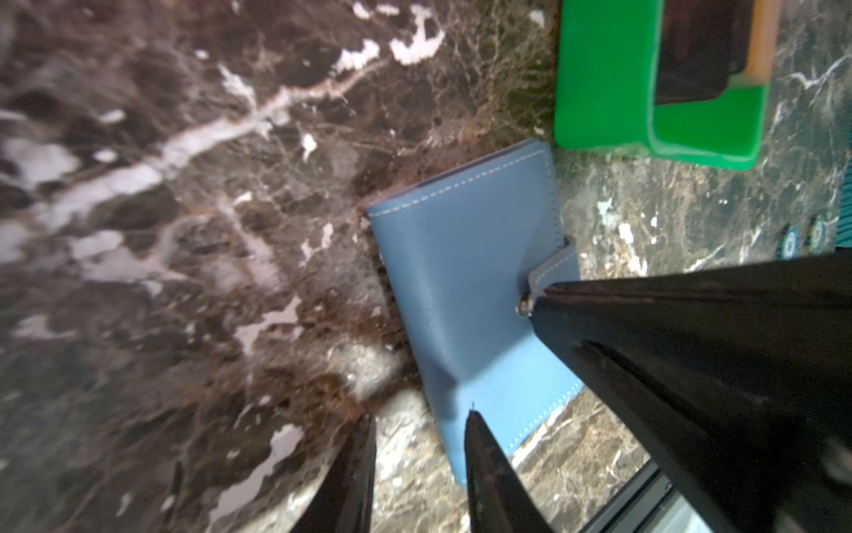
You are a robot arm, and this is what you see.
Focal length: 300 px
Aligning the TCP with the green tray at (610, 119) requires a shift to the right.
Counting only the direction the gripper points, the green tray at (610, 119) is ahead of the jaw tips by 5 cm.
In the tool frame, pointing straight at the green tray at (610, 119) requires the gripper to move up.
